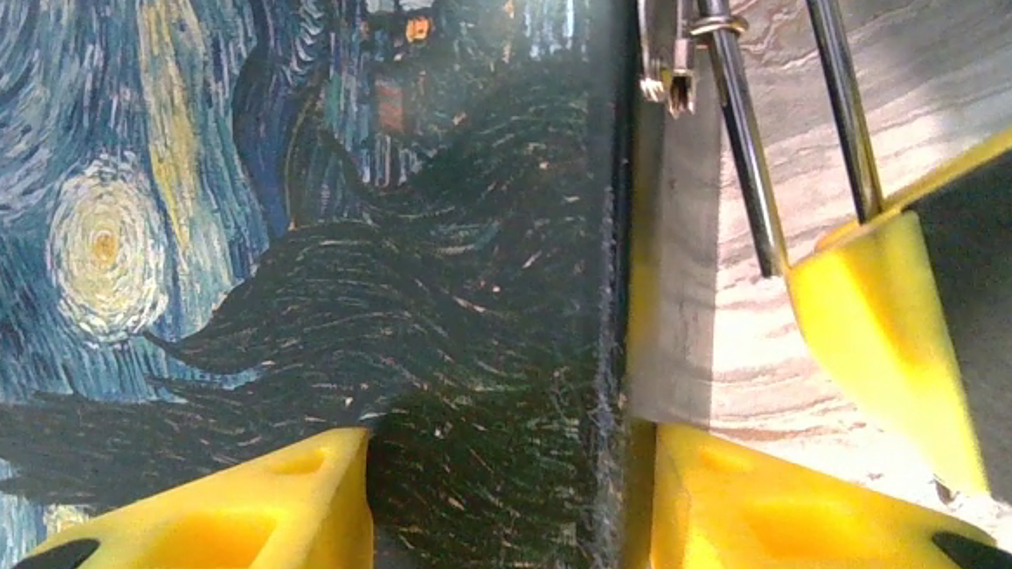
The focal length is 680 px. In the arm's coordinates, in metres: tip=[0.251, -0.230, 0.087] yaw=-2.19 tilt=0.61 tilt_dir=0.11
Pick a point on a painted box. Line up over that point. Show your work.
Painted box: pixel (197, 144)
Spot straight below the gripper: (509, 470)
Offset right in the picture: about -0.044 m
Offset up in the picture: about 0.046 m
Picture right, in the arm's axes = (cos(yaw), sin(yaw)) = (cos(-2.19), sin(-2.19)) = (-0.580, -0.814)
Picture up, in the arm's axes = (-sin(yaw), cos(yaw)) = (0.814, -0.580)
Move = offset right * picture right + offset up * picture up = -0.044 * (-0.580, -0.814) + 0.046 * (0.814, -0.580) = (0.063, 0.009) m
Goal = tip + move = (0.251, -0.230) + (0.063, 0.009) = (0.314, -0.221) m
Length of the move = sqrt(0.063^2 + 0.009^2) = 0.064 m
Already lined up (within 0.02 m)? 0.064 >= 0.02, so no
